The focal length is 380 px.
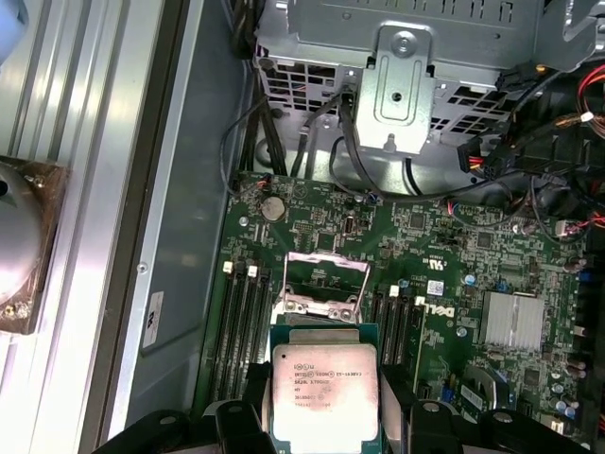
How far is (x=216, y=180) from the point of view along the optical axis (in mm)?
289

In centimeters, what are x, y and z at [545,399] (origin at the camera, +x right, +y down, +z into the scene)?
(19.9, 13.7, 30.2)

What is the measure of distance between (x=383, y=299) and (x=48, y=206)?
1.003 feet

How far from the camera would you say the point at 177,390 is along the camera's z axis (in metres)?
0.279

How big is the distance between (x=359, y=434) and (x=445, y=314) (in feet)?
0.634

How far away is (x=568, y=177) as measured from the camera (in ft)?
0.871

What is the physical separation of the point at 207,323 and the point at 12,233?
0.175m

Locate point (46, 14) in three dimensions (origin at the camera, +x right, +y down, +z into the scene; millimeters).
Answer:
(-243, -207, 352)

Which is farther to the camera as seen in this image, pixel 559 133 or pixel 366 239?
pixel 366 239

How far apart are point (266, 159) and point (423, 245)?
0.158m

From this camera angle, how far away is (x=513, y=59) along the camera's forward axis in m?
0.244

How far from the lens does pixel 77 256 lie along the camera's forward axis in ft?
1.100

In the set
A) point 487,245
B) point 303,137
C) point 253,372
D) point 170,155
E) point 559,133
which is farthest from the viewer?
point 303,137

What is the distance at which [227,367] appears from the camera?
0.312 m

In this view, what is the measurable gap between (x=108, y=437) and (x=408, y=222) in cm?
25.5

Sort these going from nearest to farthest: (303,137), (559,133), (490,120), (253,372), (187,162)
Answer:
(253,372) → (187,162) → (559,133) → (490,120) → (303,137)

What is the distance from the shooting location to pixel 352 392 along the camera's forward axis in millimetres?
145

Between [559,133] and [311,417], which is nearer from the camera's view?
[311,417]

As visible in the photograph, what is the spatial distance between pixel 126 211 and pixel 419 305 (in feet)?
0.779

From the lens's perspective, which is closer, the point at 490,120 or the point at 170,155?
the point at 170,155

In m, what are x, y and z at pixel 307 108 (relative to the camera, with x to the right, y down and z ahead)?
(0.004, -0.108, 0.327)

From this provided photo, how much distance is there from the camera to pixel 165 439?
9.5 centimetres

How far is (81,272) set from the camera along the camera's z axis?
334 mm
